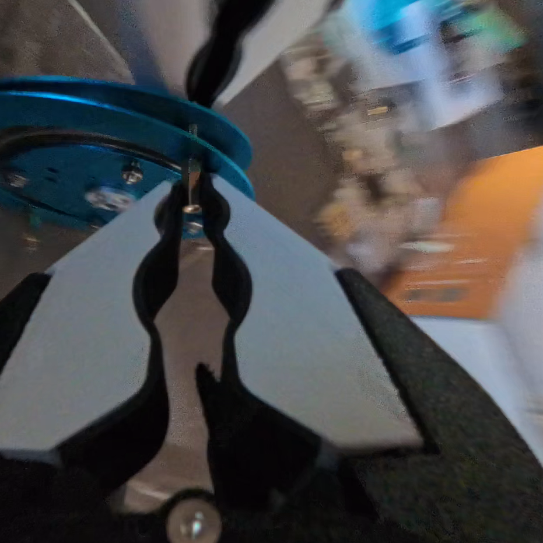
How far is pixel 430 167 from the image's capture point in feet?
1.527

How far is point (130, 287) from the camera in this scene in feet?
0.287

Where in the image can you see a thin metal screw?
(192, 182)

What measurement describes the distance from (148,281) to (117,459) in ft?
0.113

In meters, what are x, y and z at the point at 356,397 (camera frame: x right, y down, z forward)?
(0.012, 0.018, 0.075)

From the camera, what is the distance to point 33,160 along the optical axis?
0.138 meters

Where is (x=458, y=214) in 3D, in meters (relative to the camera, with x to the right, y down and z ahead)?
(0.166, -0.057, 0.461)

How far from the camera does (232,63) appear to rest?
130mm

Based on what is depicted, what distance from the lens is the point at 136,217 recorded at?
0.350 feet

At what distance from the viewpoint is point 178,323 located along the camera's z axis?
26.2 cm

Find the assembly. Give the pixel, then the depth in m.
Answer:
(27, 128), 0.123 m

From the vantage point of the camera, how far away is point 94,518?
53mm

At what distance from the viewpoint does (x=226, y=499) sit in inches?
10.79
